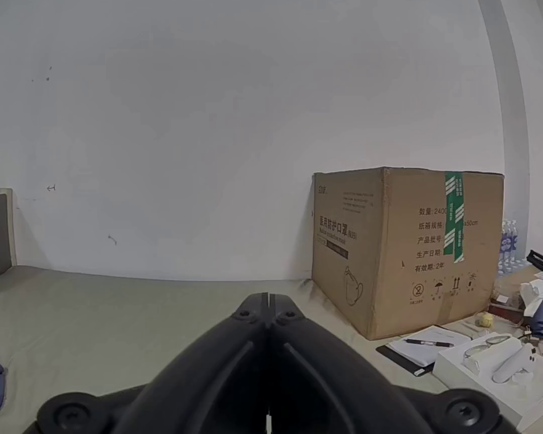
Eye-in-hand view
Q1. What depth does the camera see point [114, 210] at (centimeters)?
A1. 116.2 centimetres

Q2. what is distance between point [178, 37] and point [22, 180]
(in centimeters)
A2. 105.7 centimetres

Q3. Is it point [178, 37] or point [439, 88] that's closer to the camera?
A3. point [178, 37]

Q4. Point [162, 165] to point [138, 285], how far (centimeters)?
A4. 53.1 centimetres

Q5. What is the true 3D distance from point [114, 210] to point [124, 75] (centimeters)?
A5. 62.6 centimetres

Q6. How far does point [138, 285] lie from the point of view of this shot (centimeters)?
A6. 110.0 centimetres

